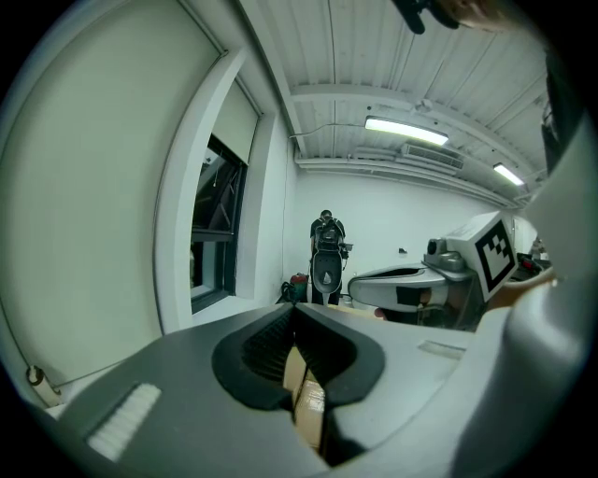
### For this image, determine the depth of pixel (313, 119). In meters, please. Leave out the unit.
1.744

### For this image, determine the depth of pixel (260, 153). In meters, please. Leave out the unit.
1.368

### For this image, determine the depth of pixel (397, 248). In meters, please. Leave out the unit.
2.430

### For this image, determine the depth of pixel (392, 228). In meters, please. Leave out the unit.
2.465

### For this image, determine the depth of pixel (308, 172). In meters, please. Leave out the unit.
2.767

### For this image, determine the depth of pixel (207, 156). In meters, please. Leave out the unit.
1.027

